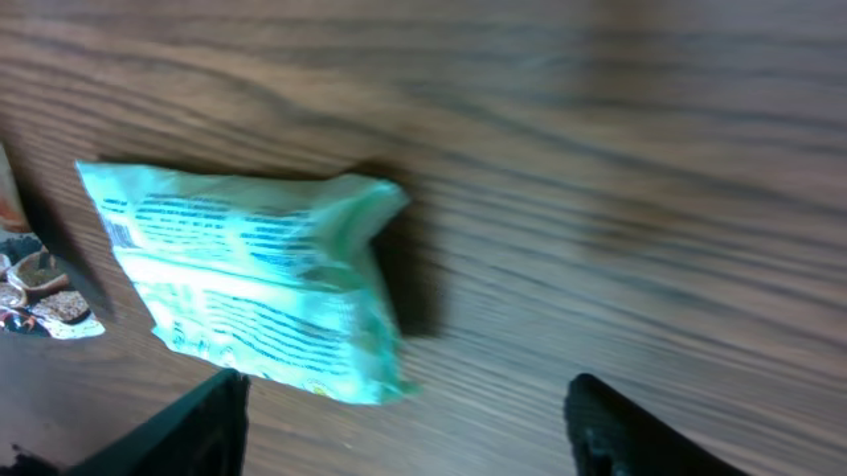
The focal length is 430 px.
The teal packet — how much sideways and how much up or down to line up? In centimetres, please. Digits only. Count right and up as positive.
[-4.8, 1.9]
